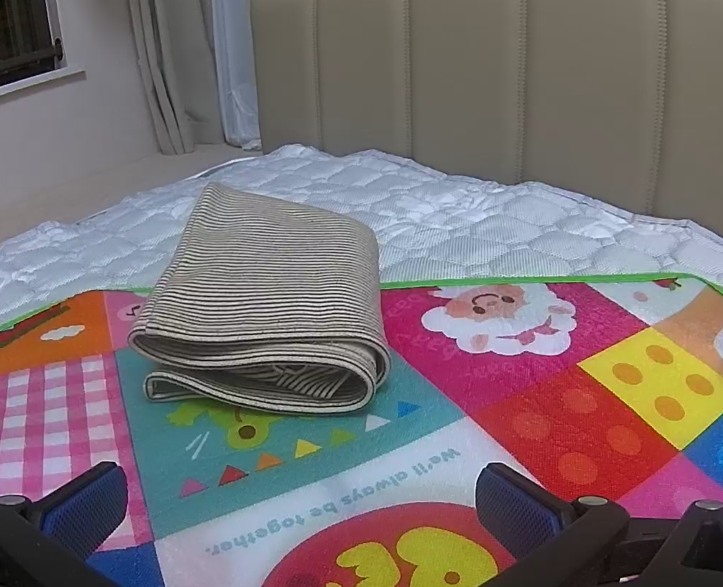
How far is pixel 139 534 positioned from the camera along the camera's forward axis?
0.242 m

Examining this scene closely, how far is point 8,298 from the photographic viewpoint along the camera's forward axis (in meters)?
0.515

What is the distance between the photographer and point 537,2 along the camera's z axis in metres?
0.603

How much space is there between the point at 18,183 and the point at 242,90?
2.475 feet

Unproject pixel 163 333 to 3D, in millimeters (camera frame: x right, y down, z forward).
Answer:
(-120, 23, 311)

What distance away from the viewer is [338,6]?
2.629ft

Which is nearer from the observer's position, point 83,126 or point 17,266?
point 17,266

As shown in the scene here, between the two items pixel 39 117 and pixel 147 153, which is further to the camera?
pixel 147 153

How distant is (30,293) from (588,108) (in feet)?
2.323

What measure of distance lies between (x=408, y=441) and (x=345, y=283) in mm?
122

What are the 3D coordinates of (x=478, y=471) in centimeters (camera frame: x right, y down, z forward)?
(6.4, 9.4, 27.3)

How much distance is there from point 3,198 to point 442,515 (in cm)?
161.1

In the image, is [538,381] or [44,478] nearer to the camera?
[44,478]

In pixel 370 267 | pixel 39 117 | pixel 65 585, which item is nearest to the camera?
pixel 65 585

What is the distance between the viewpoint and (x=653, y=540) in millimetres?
77

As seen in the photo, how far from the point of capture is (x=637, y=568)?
0.078 metres

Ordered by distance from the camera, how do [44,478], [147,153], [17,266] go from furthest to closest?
[147,153] → [17,266] → [44,478]

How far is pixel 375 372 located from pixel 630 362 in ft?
0.617

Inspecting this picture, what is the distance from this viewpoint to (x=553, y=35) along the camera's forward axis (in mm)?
607

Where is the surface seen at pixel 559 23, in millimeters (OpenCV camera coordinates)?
(260, -349, 595)

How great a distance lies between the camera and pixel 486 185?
2.354 ft

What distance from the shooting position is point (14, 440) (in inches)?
11.20

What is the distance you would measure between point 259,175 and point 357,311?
21.15 inches
